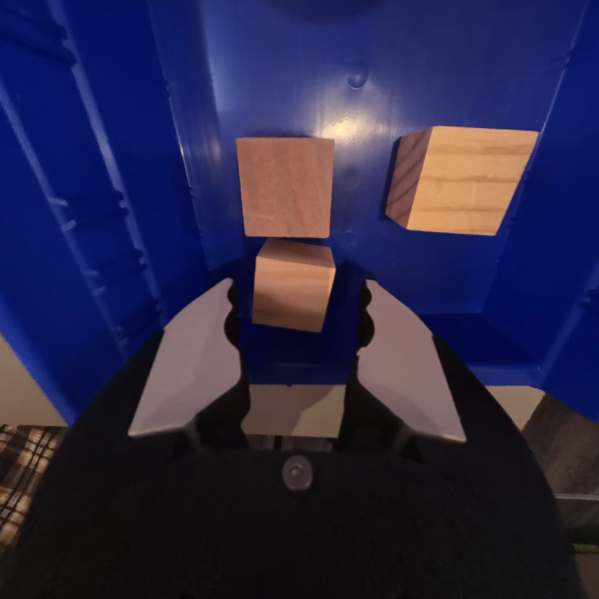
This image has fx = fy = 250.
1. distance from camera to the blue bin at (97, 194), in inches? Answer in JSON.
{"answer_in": 3.5}
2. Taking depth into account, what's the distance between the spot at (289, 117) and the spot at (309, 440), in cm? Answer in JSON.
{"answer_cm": 147.9}
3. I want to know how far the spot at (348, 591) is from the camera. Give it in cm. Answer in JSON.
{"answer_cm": 3.6}
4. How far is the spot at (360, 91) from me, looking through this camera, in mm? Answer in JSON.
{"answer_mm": 119}
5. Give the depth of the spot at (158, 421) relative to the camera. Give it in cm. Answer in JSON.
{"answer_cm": 6.1}
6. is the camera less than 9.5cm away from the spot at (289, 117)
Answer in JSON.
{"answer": false}
